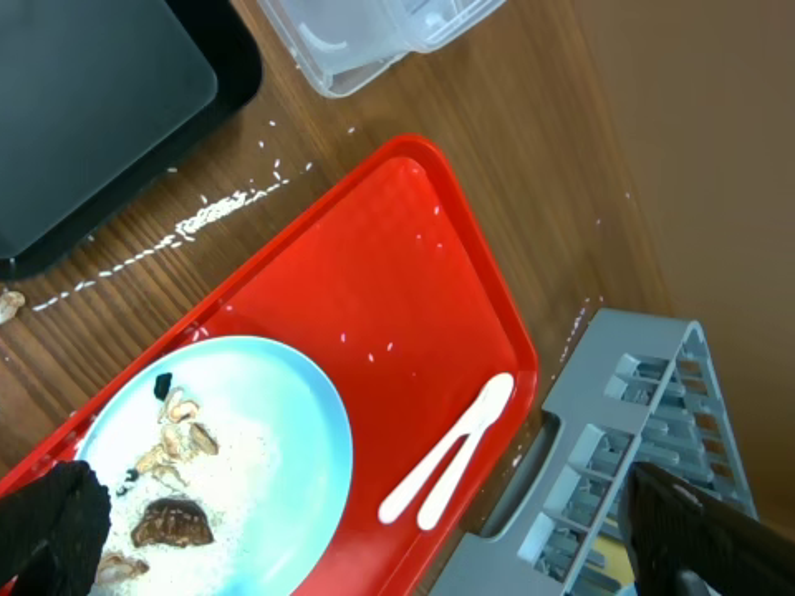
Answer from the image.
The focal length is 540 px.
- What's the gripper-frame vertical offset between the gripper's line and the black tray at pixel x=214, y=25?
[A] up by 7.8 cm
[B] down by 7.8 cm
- A
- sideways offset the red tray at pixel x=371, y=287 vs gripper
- right by 0.7 cm
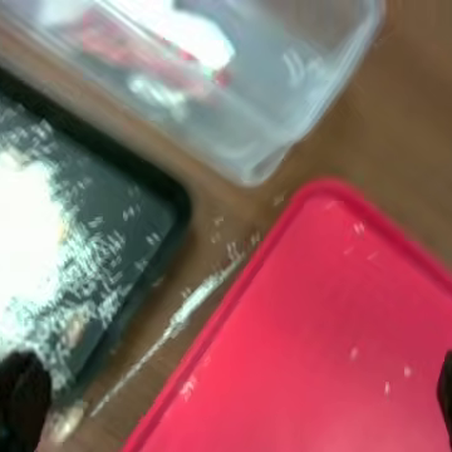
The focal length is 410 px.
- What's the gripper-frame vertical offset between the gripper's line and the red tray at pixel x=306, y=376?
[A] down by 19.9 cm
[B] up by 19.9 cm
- A
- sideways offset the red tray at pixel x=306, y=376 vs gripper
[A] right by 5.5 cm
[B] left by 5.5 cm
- A
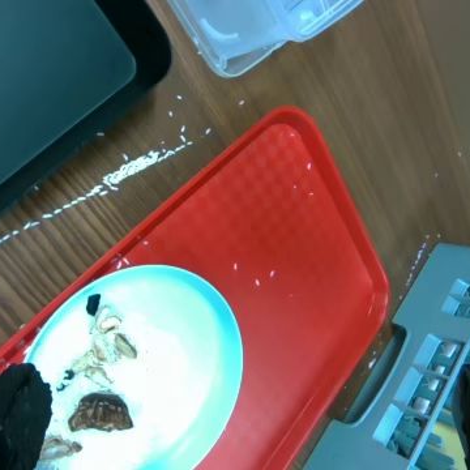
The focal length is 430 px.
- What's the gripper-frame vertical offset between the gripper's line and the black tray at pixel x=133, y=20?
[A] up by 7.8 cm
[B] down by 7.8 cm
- A
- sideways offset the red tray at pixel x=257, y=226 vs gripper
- right by 0.7 cm
